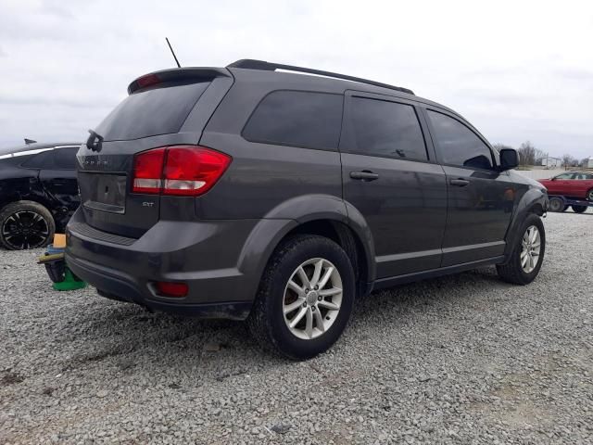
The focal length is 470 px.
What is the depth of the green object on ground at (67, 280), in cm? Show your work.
Edges: (65, 269), (85, 286)
Physical size ≈ 24.5 cm
Apparent size = sqrt((85 - 65)^2 + (286 - 269)^2) = 26 px
Depth = focal length * physical size / apparent size = 470 * 24.5 / 26 = 442.9 cm
